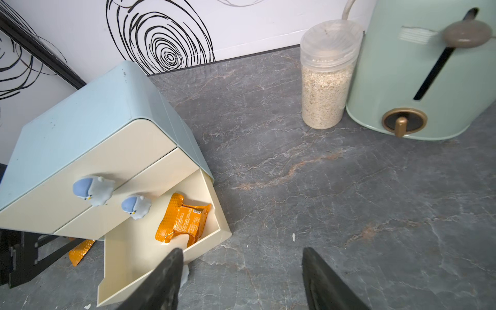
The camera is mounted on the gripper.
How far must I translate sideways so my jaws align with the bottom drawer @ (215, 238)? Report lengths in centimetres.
Left 3.6 cm
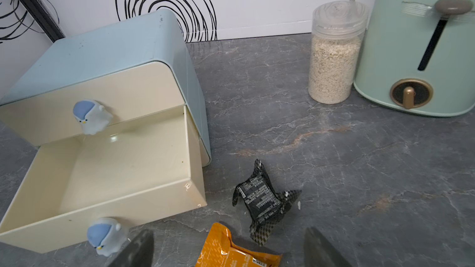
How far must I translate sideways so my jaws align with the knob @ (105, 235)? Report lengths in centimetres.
Left 10.1 cm
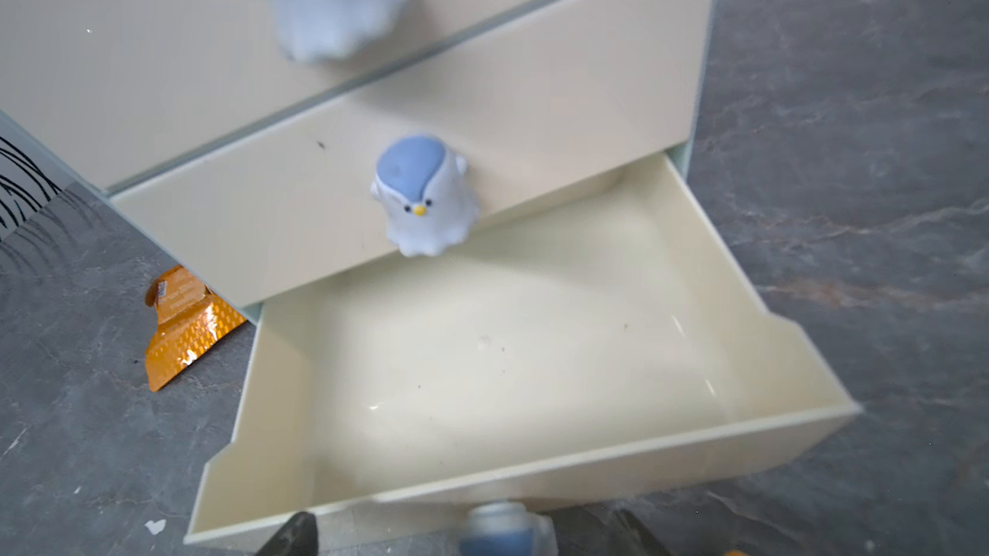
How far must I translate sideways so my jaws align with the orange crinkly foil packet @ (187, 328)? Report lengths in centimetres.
Left 15.9 cm
